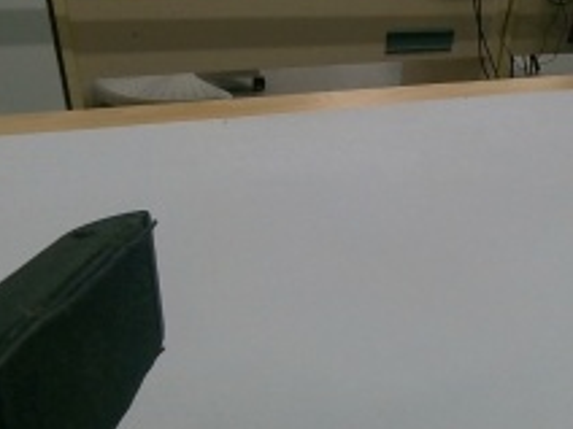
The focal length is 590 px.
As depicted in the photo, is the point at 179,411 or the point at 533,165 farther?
the point at 533,165

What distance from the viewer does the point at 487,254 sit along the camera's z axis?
287 millimetres

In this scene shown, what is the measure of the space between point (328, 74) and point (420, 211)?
1.409 m

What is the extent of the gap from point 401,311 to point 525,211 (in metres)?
0.122

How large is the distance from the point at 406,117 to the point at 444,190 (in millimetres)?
119

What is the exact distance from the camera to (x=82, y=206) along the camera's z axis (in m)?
0.330

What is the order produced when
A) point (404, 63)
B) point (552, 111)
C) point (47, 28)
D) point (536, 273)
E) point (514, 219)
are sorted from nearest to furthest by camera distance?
point (536, 273), point (514, 219), point (552, 111), point (47, 28), point (404, 63)

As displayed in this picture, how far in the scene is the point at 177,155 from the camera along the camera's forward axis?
387 millimetres

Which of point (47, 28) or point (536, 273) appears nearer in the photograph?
point (536, 273)

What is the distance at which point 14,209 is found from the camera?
32.9 centimetres

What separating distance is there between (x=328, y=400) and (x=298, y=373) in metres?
0.017

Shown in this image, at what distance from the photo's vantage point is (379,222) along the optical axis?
315 mm

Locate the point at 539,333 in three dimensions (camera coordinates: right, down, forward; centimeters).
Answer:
(10.7, 5.0, 23.7)

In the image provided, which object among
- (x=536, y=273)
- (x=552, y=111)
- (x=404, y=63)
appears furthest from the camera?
(x=404, y=63)

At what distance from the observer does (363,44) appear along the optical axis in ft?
5.141

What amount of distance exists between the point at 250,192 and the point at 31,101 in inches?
47.66

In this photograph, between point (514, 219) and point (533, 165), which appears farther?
point (533, 165)

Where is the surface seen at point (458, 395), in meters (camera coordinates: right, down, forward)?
(0.063, 0.066, 0.210)

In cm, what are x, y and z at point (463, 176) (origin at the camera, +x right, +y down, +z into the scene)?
(11.3, -2.4, 36.2)

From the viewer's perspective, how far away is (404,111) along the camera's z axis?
461 mm

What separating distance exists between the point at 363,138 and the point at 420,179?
69 mm

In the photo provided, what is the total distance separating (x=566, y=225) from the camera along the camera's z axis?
31.2 cm

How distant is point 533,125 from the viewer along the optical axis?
439 millimetres
